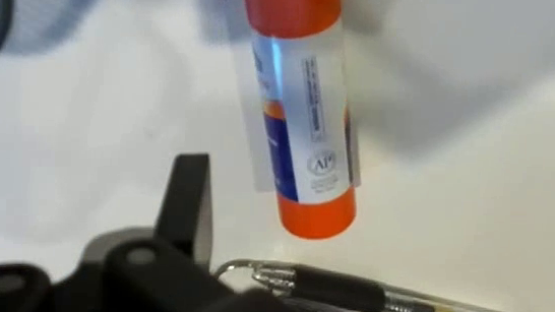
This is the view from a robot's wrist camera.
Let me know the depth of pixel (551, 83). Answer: 24.8 cm
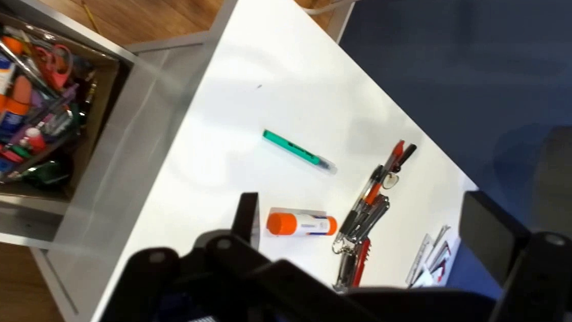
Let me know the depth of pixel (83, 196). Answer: 55.1 cm
